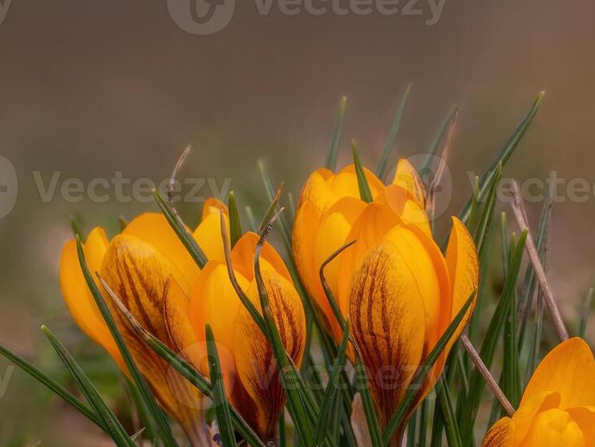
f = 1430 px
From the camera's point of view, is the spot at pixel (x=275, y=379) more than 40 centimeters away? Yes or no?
no
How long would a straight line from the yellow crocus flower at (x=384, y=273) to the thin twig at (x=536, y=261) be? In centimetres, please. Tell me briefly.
From the yellow crocus flower at (x=384, y=273) to the thin twig at (x=536, y=261) it is 4.5 centimeters.
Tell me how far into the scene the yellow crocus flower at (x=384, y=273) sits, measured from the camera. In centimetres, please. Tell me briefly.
The distance from the camera to the yellow crocus flower at (x=384, y=273) is 23.3 centimeters.
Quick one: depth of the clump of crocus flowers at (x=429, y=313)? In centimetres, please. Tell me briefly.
The camera is separated from the clump of crocus flowers at (x=429, y=313) by 24.3 centimeters.
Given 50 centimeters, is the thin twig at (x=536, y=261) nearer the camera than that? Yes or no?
yes
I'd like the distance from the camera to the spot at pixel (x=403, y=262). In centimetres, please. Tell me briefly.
The depth of the spot at pixel (x=403, y=262) is 23.4 centimeters.
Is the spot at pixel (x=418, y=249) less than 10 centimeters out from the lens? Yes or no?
no
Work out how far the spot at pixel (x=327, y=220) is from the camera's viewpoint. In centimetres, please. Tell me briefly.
The spot at pixel (x=327, y=220) has a depth from the camera of 24.1 centimeters.
